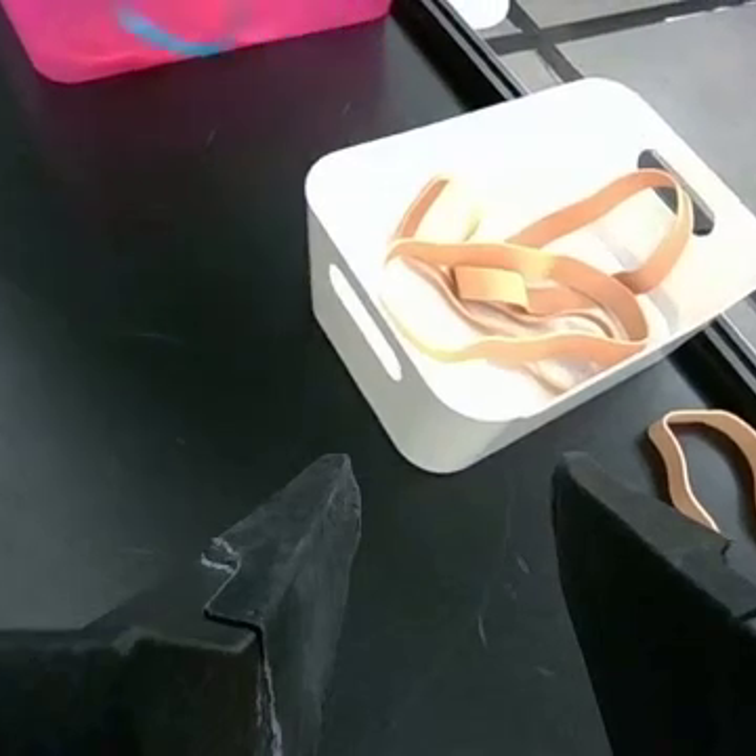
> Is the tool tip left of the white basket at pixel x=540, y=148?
yes
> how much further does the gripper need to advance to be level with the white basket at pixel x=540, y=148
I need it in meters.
0.280 m
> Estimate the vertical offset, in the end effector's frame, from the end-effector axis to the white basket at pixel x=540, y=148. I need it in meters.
up 0.041 m
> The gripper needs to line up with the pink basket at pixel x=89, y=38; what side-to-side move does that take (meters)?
left 0.191 m
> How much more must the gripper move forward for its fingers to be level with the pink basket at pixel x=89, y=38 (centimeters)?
33.9 cm
